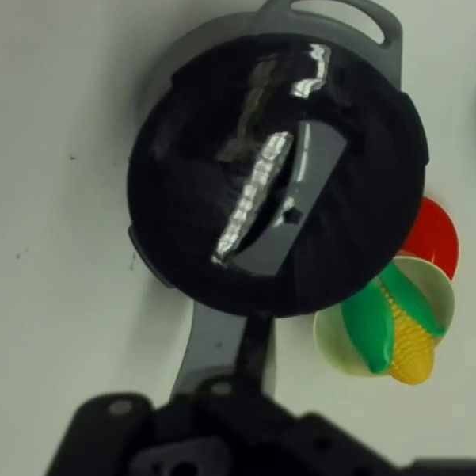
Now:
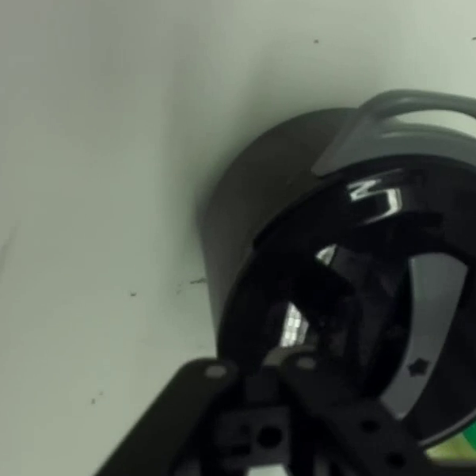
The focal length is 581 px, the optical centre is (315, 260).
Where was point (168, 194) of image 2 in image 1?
[112, 70]
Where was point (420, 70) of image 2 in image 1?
hidden
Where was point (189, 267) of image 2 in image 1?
[122, 145]
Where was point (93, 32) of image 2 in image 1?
out of view
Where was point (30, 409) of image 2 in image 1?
out of view
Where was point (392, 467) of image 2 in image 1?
on the gripper
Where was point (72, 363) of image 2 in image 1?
out of view
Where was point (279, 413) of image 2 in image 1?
on the gripper
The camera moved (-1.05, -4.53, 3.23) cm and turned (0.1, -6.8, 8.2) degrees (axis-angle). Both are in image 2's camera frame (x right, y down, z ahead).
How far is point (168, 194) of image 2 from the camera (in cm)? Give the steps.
In image 1: (112, 70)
Lens distortion: small
With the camera's turn undone = (112, 70) rotated by (-0.1, 6.8, -8.2) degrees = (163, 103)
Shift in y = 103 - 194 = -91 px
Pixels from centre = 103 - 260 = -157 px
Depth = (focal length * move down - pixels from centre * move ahead) / shift = (581 * (-4.53) - (-157) * 3.23) / (-91) = (-2631.93 - (-507.11)) / (-91) = -2124.82 / (-91) = 23.3 cm
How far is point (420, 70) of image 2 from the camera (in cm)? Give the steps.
In image 1: hidden, so can't triangulate
Depth: about 23.4 cm
